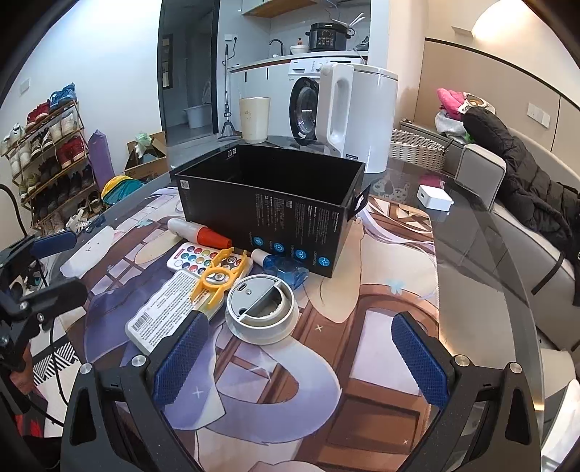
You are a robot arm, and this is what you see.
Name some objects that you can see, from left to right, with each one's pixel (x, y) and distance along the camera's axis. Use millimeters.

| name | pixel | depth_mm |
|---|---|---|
| white remote control | [195, 258] | 200 |
| yellow plastic part | [233, 274] | 172 |
| beige cup | [254, 112] | 480 |
| white round plastic device | [261, 309] | 154 |
| small blue bottle | [289, 270] | 182 |
| white washing machine | [291, 84] | 1313 |
| black cardboard box | [301, 206] | 164 |
| white electric kettle | [356, 103] | 333 |
| small white box | [431, 198] | 315 |

